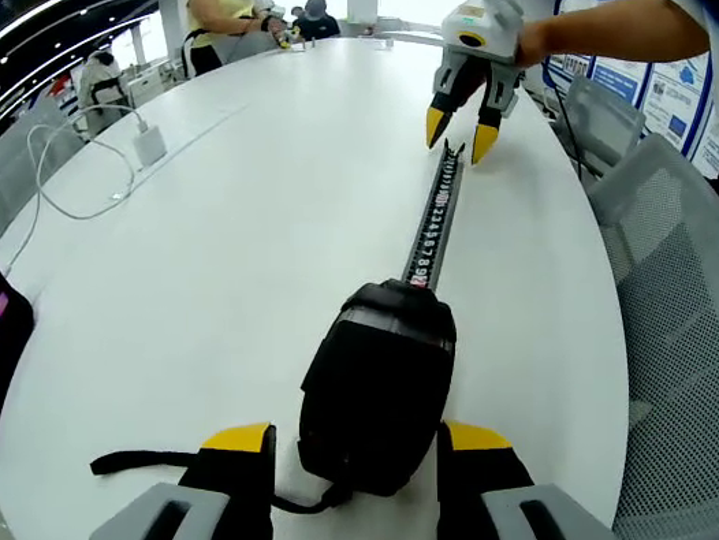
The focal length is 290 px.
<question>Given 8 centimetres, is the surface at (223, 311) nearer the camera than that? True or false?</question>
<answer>False.</answer>
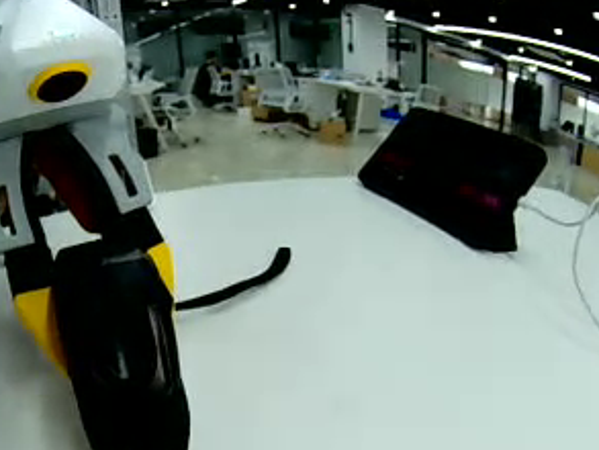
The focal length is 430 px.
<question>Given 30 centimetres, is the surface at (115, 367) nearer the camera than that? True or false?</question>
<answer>True.</answer>
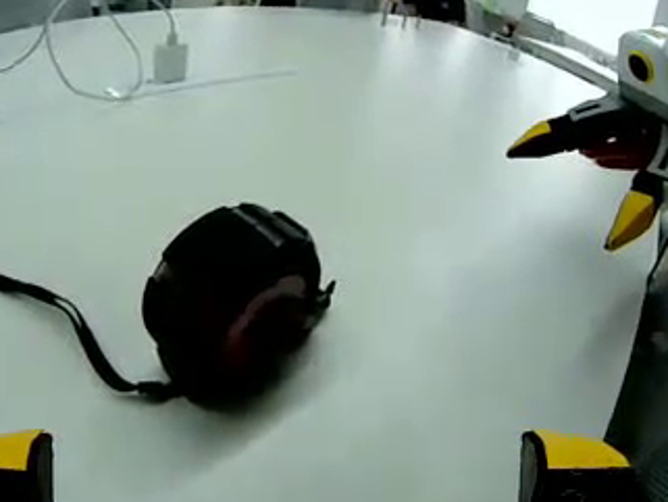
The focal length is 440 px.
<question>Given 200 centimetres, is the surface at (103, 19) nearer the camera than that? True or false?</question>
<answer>True.</answer>
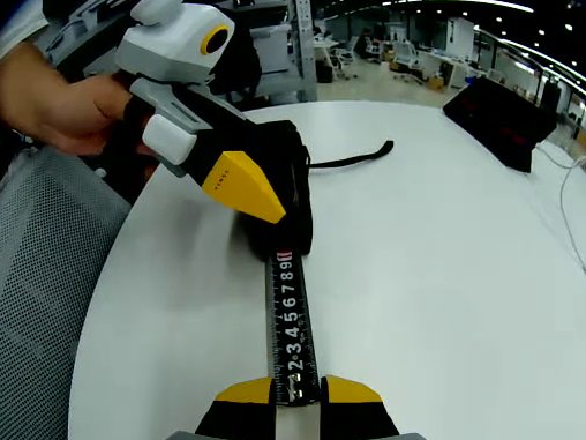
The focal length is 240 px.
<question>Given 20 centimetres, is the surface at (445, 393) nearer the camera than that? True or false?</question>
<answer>True.</answer>
